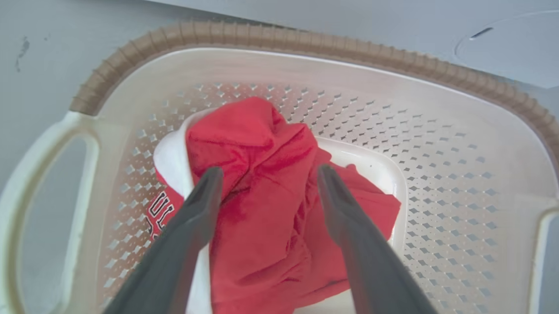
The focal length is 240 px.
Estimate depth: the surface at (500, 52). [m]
It's roughly 0.221 m from the lens.
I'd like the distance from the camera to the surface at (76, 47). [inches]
Approximately 11.8 in.
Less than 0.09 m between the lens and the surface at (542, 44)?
no
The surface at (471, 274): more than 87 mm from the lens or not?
yes
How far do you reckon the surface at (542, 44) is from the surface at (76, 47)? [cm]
That's roughly 50.4 cm.
